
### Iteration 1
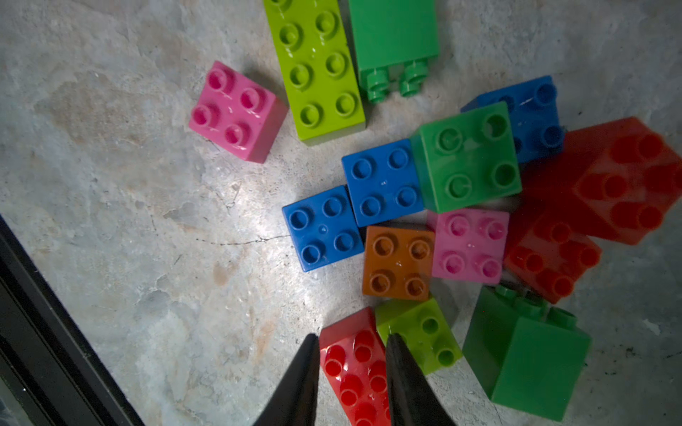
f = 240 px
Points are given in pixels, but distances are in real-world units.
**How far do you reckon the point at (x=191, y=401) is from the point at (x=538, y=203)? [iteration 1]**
22.0 cm


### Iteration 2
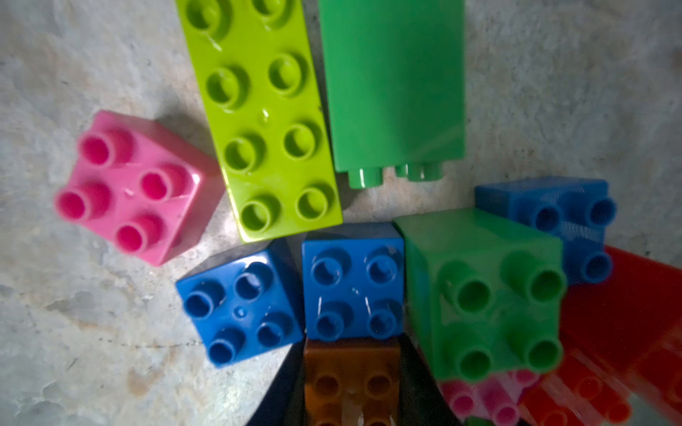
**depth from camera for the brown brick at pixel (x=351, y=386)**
7.8 cm


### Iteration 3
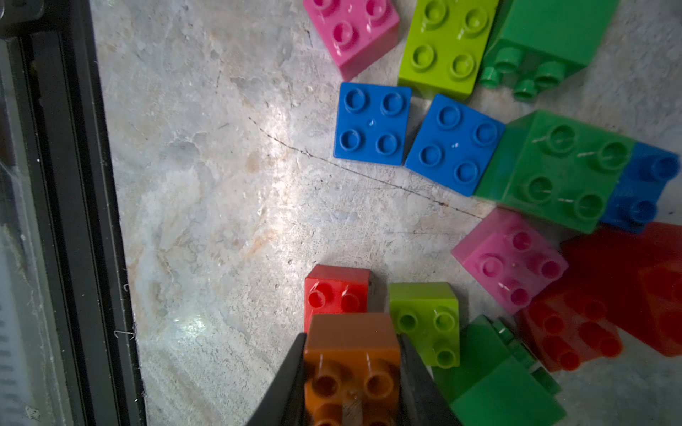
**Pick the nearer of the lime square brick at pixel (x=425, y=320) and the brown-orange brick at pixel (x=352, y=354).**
The brown-orange brick


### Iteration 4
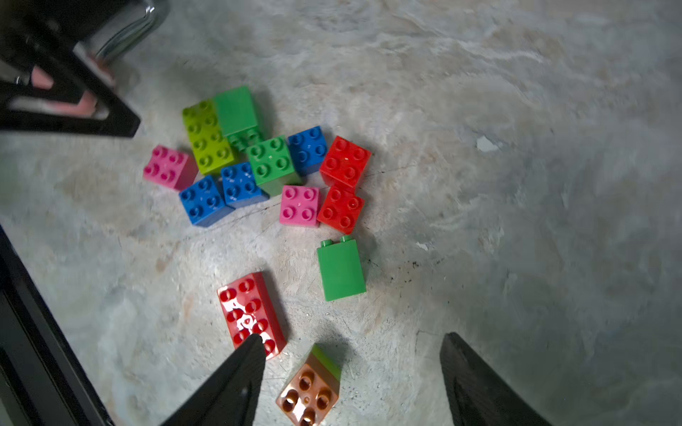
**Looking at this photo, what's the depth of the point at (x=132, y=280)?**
21.4 cm

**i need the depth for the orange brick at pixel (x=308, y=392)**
16.3 cm


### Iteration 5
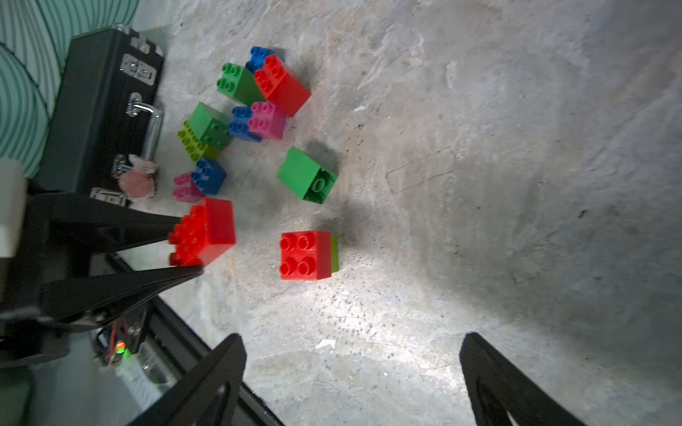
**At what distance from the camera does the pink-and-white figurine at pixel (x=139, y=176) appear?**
35.7 cm

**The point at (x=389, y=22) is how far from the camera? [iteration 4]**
25.7 cm

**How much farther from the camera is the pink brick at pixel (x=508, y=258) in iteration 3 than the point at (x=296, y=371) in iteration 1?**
3.2 cm

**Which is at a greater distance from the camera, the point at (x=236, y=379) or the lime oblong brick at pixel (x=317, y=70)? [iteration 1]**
The point at (x=236, y=379)

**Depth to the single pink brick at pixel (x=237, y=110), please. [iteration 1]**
10.7 cm

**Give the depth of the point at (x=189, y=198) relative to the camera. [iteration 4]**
20.4 cm

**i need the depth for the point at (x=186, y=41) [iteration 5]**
38.4 cm

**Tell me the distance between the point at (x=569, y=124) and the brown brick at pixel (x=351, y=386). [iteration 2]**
11.3 cm

